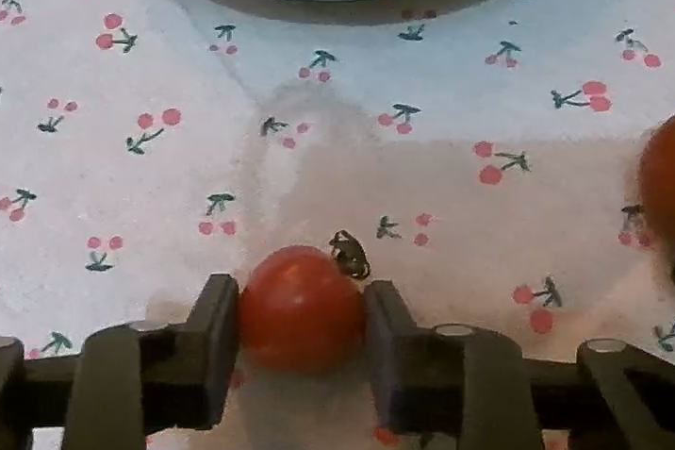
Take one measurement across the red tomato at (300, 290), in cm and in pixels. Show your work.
Real span: about 2.7 cm
Edge pixels: (300, 245), (300, 372)
Apparent span = 372 - 245 = 127 px
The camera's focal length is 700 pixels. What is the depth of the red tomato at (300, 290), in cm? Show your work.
Depth = focal length * real span / apparent span = 700 * 2.7 / 127 = 14.9 cm
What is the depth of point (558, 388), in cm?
9.0
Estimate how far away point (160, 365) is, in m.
0.106
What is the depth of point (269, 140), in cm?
20.3
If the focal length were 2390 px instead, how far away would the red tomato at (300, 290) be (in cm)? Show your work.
Depth = focal length * real span / apparent span = 2390 * 2.7 / 127 = 50.8 cm
